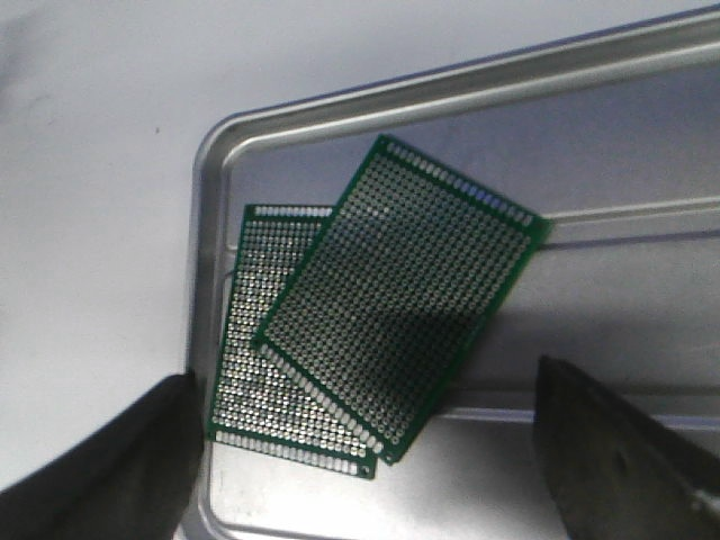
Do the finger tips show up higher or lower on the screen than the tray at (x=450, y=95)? lower
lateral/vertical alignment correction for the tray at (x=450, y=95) right 1.0 inches / up 2.3 inches
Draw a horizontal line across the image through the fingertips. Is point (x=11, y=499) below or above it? below
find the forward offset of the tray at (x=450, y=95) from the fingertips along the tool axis 3.2 inches
